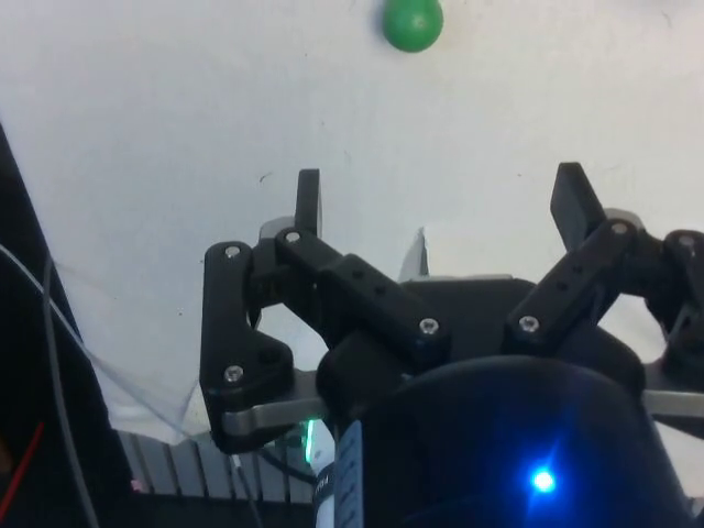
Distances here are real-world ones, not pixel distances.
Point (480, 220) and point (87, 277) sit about 40.7cm from each other.
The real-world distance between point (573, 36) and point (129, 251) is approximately 45.2cm.
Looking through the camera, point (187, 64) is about 53.7cm away.
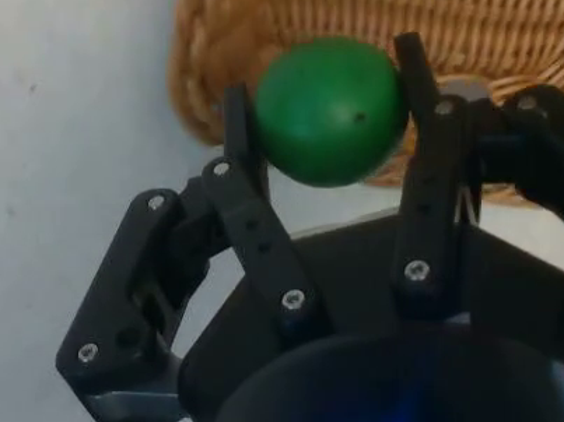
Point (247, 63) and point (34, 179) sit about 12.3cm from each other.
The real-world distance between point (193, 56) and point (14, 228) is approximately 15.7cm.
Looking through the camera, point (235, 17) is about 31.2cm away.
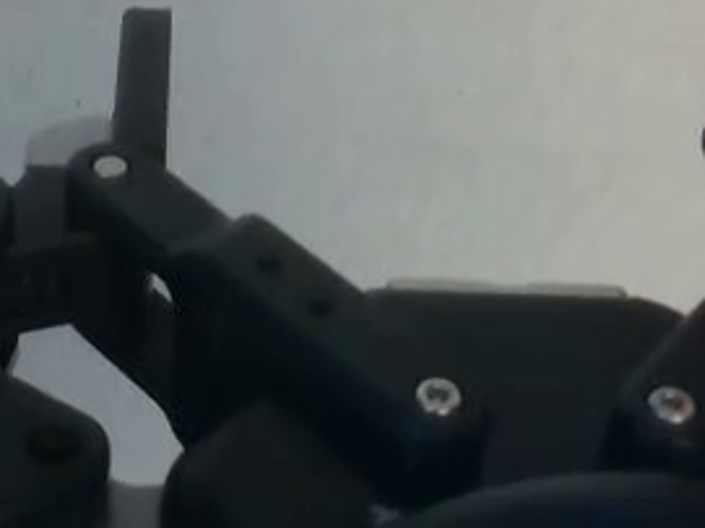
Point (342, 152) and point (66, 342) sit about 11.2cm from each other.
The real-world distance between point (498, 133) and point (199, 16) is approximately 9.4cm.
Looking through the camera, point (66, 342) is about 50.1cm away.
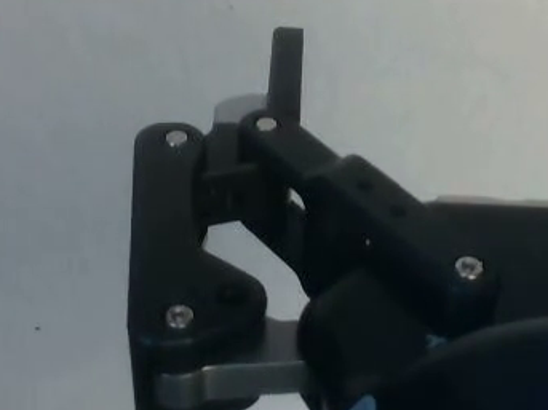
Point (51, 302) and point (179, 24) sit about 20.5cm from each other.
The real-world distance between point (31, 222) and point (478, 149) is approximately 25.5cm.
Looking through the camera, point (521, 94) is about 49.7cm away.
